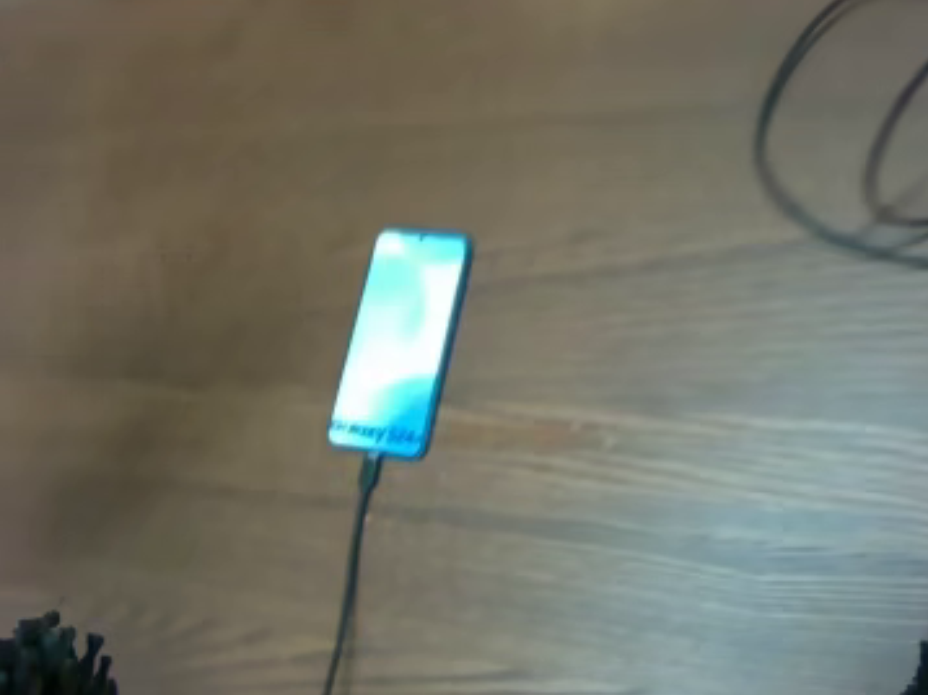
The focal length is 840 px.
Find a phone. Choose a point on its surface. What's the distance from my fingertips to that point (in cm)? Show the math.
Where the fingertips would meet: at (524, 683), depth ≈ 9.5 cm
Phone: at (421, 260), depth ≈ 59.2 cm
Ahead = object depth - fingertip depth = 59.2 - 9.5 = 49.7 cm
Right of the fingertips ≈ -7.3 cm
Down from the fingertips ≈ -11.4 cm
Distance = √(ahead² + right² + down²) = √(49.7² + (-7.3)² + (-11.4)²) = 51.5 cm
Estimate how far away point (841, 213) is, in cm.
51.8
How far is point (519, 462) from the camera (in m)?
0.540
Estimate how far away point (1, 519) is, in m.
0.659
